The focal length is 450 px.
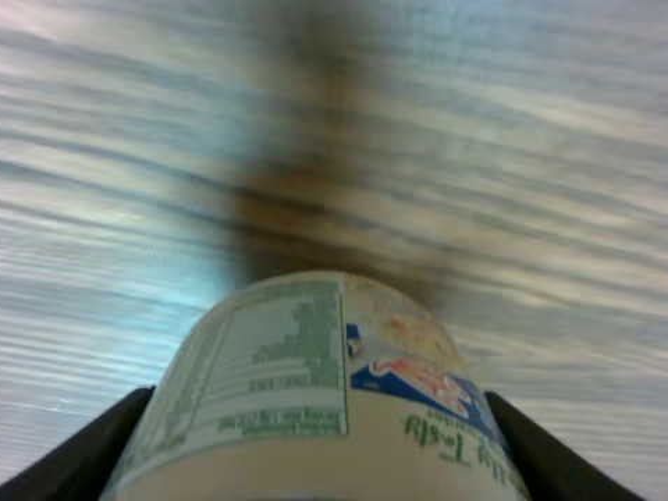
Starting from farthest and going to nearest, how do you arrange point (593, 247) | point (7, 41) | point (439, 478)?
point (593, 247) → point (7, 41) → point (439, 478)

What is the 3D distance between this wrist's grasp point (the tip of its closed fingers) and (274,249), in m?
0.044

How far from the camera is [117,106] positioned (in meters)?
0.102

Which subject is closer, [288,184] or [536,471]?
[536,471]

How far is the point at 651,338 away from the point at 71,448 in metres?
0.151

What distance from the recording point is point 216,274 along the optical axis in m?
0.122

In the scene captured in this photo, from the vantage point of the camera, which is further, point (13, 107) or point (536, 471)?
point (13, 107)

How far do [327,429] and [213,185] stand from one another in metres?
0.070

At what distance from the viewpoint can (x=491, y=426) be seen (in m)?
0.076

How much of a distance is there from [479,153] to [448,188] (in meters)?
0.011

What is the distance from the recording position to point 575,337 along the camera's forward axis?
0.135m

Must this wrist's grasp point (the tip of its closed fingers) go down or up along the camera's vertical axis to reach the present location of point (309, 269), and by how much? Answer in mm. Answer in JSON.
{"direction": "up", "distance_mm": 29}

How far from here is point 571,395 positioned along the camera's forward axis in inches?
5.67

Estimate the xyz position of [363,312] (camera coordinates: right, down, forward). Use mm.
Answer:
(6, 12, 88)

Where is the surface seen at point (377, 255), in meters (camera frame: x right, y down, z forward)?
(0.012, 0.001, 0.121)

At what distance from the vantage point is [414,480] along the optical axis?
57 millimetres

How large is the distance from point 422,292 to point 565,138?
2.07 inches

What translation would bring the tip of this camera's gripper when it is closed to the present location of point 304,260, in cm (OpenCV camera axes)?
(-0.5, -3.2, 2.6)

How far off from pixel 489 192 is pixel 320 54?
0.053 m

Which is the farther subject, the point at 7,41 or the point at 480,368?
the point at 480,368

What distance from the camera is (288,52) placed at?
0.325 ft

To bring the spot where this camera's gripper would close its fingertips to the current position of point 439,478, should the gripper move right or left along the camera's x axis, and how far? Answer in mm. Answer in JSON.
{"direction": "right", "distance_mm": 17}

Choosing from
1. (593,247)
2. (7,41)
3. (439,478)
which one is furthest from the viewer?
(593,247)

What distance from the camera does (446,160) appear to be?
111 mm

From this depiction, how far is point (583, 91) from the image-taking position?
0.105 m

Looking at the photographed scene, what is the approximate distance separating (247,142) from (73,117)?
0.134 ft

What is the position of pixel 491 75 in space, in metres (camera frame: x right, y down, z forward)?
(0.036, -0.040, 0.103)
